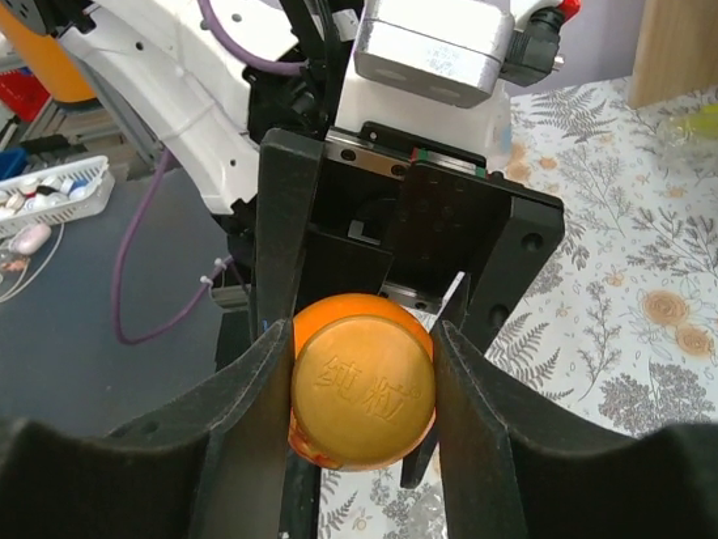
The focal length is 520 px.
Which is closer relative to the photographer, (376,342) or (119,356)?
(376,342)

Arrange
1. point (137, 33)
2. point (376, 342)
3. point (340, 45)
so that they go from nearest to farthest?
point (376, 342)
point (340, 45)
point (137, 33)

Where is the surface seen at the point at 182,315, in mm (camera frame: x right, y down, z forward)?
(-213, 56, 625)

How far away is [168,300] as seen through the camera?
0.649 metres

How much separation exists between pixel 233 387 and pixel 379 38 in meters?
0.101

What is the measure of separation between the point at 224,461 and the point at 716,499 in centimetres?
5.6

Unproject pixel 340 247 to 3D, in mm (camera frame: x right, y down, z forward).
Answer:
(-8, -9, 220)

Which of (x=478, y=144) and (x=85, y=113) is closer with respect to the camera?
(x=478, y=144)

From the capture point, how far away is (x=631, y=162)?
23.72 inches

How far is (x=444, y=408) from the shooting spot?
11.3 cm

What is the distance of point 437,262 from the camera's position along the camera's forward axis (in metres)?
0.221

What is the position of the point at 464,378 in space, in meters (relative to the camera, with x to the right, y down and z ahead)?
(0.020, 0.021, 0.098)

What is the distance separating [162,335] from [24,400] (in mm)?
176

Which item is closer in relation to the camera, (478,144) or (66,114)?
(478,144)

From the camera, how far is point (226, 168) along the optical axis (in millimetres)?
459

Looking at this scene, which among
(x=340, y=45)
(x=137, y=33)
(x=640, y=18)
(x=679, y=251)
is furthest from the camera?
(x=640, y=18)

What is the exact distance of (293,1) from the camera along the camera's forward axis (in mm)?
231

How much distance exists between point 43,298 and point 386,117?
0.688m

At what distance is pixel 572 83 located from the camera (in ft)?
2.457

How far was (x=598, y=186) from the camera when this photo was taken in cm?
59.2

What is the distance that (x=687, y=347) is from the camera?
17.89 inches

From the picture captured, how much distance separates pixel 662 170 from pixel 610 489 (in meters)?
0.650

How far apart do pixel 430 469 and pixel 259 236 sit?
1.072 ft
